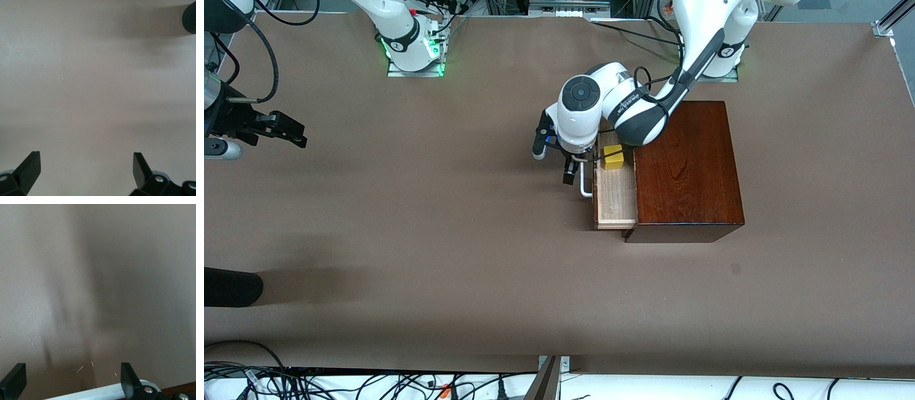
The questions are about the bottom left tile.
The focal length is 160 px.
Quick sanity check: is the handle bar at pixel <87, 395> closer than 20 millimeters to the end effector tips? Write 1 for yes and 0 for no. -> 0
